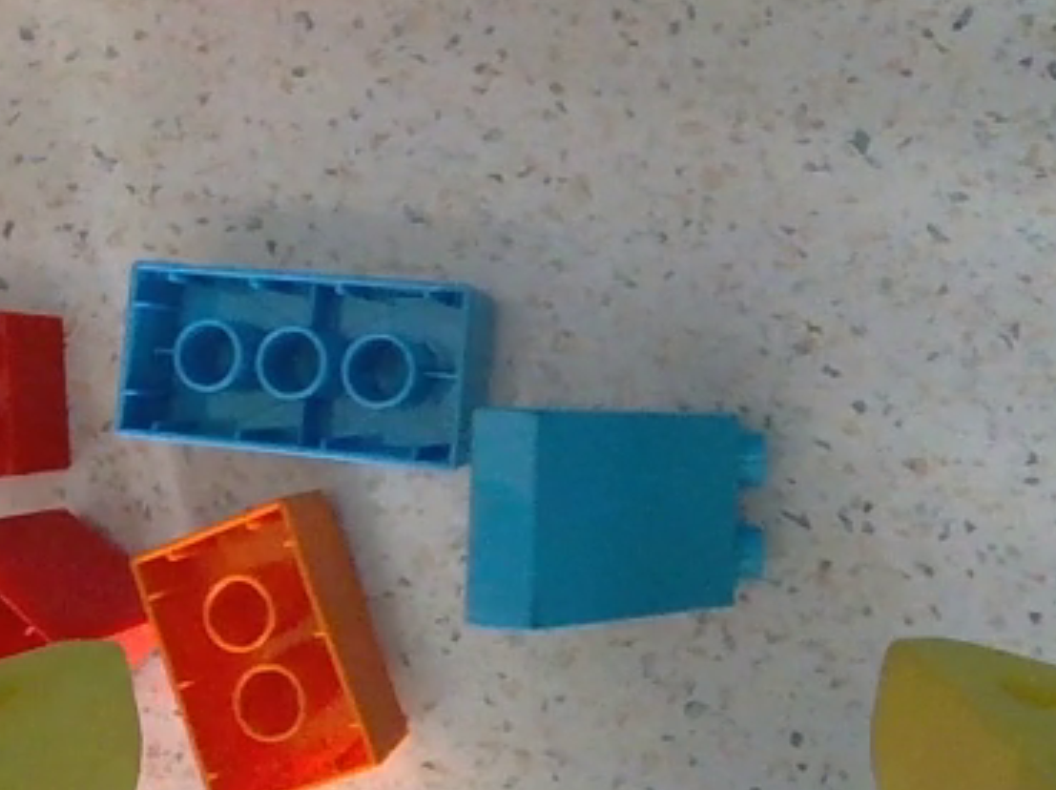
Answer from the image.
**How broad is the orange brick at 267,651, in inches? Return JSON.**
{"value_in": 1.4}

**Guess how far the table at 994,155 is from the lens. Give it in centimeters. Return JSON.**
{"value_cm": 19.7}

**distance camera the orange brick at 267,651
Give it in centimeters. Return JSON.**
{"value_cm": 19.7}

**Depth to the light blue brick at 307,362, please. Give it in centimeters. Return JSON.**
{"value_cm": 20.5}

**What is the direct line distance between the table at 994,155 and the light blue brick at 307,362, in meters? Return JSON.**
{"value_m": 0.128}

